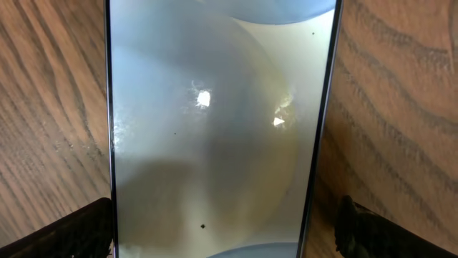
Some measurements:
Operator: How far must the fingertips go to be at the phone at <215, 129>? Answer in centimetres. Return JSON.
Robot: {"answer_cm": 3.5}
